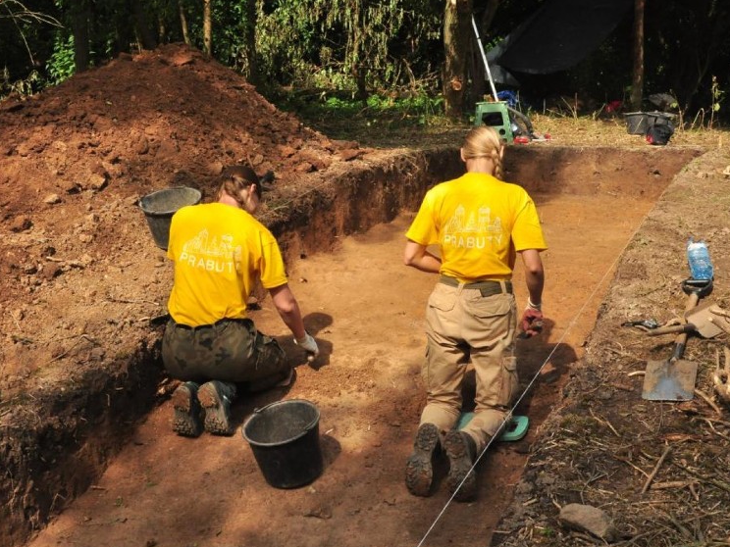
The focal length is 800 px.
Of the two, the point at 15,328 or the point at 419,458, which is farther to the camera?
the point at 15,328

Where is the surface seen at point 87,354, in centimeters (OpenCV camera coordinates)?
(-178, 52, 517)

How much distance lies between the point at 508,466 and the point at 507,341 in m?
0.72

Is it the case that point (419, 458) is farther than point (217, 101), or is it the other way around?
point (217, 101)

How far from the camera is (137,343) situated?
543 centimetres

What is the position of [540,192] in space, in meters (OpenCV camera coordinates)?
(2.54, -1.17, 11.57)

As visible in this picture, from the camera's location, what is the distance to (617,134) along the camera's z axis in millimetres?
12251

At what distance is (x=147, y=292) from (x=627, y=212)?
6.85m

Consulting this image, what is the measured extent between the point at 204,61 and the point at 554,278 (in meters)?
5.27

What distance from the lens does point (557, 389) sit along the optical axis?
550 cm

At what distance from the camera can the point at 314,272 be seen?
7915 mm

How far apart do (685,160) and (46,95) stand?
26.7 ft

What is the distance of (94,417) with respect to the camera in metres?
4.92

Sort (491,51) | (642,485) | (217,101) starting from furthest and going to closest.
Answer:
(491,51)
(217,101)
(642,485)

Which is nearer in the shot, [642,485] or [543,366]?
[642,485]

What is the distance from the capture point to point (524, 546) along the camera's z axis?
3142 millimetres

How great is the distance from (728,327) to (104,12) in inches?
505

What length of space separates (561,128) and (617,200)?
227 centimetres

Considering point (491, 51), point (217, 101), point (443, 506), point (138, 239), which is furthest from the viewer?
point (491, 51)

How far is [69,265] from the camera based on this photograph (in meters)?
6.38

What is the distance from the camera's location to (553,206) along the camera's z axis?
35.9 feet

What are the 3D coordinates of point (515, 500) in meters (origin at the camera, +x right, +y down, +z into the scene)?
(0.67, 1.01, 3.54)

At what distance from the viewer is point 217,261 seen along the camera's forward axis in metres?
4.96
